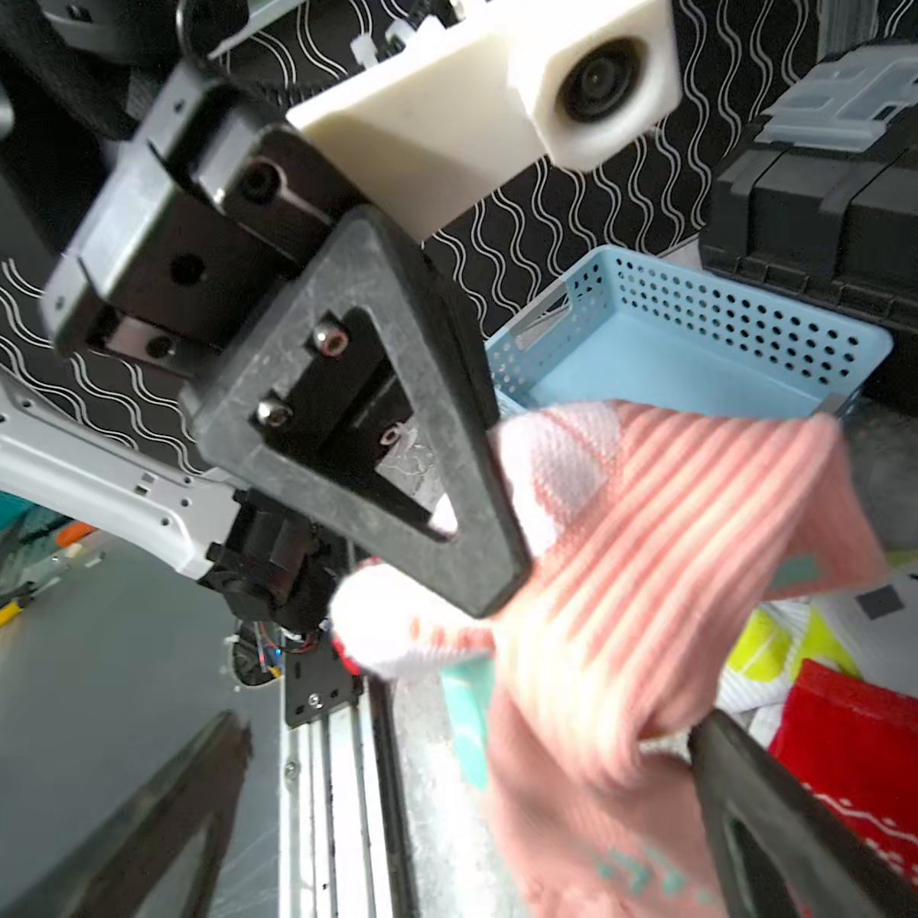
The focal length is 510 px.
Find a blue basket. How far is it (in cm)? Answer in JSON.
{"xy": [640, 330], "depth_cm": 58.3}
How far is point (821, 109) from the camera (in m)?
0.397
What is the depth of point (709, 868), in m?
0.105
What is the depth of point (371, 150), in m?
0.118
